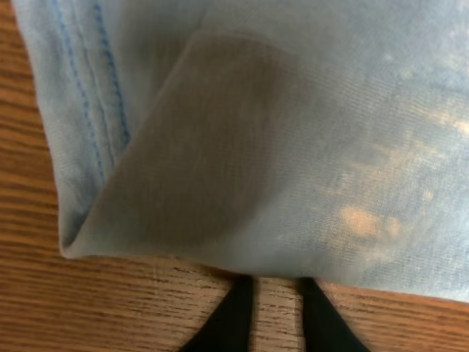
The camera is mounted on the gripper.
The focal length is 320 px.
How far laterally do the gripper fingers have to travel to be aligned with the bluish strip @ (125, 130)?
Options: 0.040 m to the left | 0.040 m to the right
0.040 m to the left
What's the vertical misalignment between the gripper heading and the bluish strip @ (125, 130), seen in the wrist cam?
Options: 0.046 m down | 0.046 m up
0.046 m up
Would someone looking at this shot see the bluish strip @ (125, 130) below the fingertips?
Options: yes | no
no
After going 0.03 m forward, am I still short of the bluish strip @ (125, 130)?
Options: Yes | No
No
